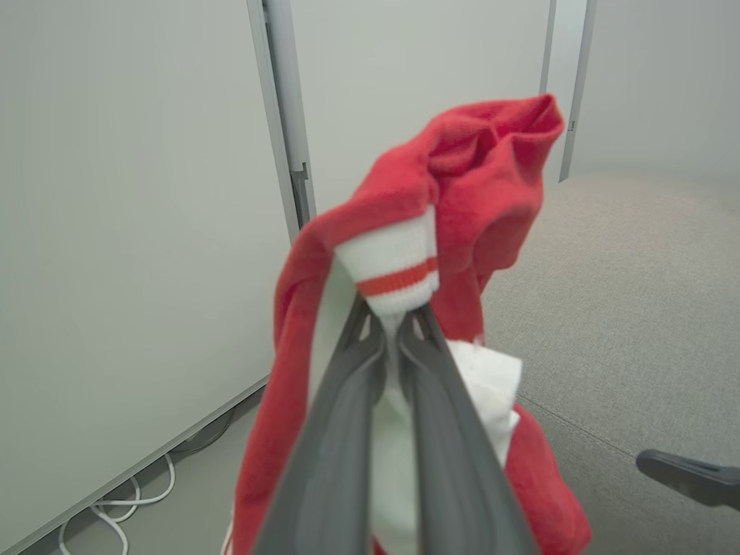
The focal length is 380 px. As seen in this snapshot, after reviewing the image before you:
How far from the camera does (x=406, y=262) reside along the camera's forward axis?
0.074 m

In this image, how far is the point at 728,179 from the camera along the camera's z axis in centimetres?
97.2

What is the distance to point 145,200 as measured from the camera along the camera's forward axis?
56.3 cm

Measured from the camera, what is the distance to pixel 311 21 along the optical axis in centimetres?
64.3

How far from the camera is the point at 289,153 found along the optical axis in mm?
717

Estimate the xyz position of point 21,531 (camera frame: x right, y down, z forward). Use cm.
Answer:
(-52.3, 38.2, 57.4)

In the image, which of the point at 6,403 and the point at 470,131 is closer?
the point at 470,131

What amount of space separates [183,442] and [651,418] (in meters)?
0.815

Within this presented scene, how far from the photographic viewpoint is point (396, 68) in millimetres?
805

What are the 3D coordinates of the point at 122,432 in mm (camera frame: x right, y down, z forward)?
(-407, 255, 644)

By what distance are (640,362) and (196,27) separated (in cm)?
72.5

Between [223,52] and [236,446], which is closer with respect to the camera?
[223,52]

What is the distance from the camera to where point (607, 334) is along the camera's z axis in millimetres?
429

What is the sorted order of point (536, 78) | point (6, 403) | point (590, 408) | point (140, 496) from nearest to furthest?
point (590, 408), point (6, 403), point (140, 496), point (536, 78)

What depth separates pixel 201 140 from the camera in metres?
0.590

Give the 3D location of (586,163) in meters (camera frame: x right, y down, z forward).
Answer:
(0.793, -0.415, 1.287)

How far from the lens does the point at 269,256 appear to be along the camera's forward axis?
0.745 meters

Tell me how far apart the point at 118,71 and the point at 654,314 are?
761mm

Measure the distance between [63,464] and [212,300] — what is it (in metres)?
0.324

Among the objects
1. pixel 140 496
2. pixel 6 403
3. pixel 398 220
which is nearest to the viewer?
pixel 398 220

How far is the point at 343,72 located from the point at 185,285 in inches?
19.28

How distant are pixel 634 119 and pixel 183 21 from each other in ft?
4.127
